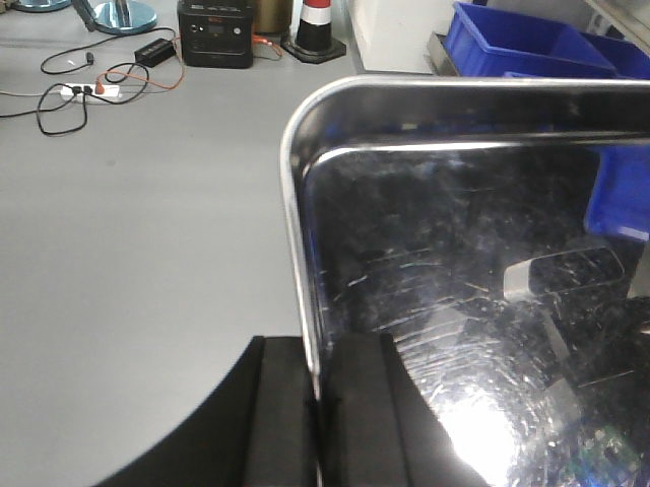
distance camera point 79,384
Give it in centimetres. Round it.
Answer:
About 100 cm.
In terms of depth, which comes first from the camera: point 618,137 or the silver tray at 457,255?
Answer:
The silver tray at 457,255.
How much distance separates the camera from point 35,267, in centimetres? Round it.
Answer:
About 143 cm.
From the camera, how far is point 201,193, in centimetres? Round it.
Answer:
About 170 cm.
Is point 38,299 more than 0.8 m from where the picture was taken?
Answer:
Yes.
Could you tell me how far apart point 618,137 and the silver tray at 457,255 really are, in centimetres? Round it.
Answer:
About 13 cm.
